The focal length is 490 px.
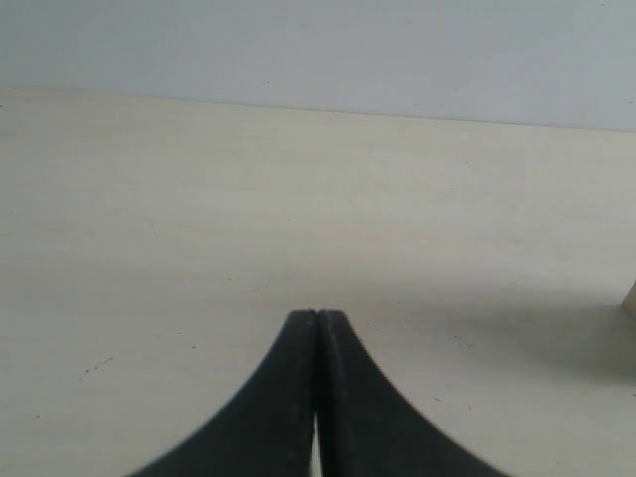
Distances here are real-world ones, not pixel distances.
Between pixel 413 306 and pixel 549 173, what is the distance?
30.6cm

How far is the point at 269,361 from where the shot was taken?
0.295ft

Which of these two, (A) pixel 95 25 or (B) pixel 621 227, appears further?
(A) pixel 95 25

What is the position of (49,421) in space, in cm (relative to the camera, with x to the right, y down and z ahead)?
(-15.0, 11.6, 27.8)

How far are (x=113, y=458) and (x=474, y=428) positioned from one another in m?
0.207

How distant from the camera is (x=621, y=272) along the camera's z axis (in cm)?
43.7

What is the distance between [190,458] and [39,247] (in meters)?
0.393

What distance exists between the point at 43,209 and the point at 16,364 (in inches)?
6.78

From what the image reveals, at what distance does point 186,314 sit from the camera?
1.154ft

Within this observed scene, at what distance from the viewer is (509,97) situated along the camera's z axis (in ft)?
2.201

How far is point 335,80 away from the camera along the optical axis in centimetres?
65.0

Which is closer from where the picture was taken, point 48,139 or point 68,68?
point 48,139

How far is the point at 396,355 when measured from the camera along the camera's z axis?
1.110ft

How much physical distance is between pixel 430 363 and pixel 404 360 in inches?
0.69

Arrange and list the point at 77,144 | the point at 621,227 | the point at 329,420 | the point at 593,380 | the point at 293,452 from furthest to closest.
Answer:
the point at 77,144
the point at 621,227
the point at 593,380
the point at 329,420
the point at 293,452

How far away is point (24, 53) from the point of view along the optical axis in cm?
61.7

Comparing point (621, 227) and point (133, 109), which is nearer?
point (621, 227)

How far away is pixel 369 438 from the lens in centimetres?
6.7

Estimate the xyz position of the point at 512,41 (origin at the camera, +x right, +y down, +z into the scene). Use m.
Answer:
(0.249, -0.223, 0.627)

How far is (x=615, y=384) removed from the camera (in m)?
0.336

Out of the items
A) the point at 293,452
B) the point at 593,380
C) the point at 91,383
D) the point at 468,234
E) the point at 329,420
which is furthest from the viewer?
the point at 468,234

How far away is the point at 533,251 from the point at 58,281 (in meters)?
0.399

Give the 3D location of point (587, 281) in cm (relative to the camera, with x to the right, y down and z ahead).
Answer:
(23.2, 5.6, 42.2)
